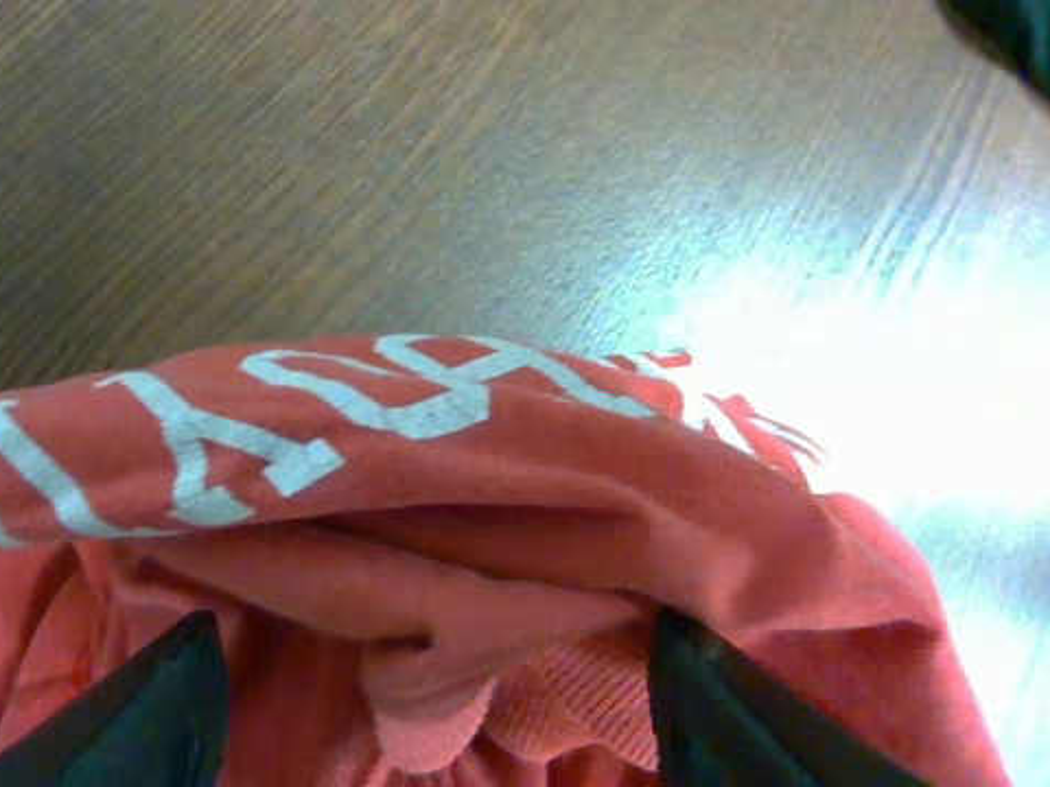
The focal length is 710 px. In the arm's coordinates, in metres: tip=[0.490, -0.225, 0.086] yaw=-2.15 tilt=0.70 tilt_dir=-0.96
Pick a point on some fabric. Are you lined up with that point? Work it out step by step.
Fabric: at (436, 506)
Where the gripper would land if lowered vertically: (434, 646)
Offset right in the picture: about -0.002 m
Offset up in the picture: about 0.019 m
Picture right, in the arm's axes = (cos(yaw), sin(yaw)) = (cos(-2.15), sin(-2.15)) = (-0.547, -0.837)
Picture up, in the arm's axes = (-sin(yaw), cos(yaw)) = (0.837, -0.547)
Move = offset right * picture right + offset up * picture up = -0.002 * (-0.547, -0.837) + 0.019 * (0.837, -0.547) = (0.017, -0.009) m
Goal = tip + move = (0.490, -0.225) + (0.017, -0.009) = (0.507, -0.234) m
Distance to move = sqrt(0.017^2 + (-0.009)^2) = 0.019 m
Lined up (within 0.02 m)? 0.019 < 0.02, so yes
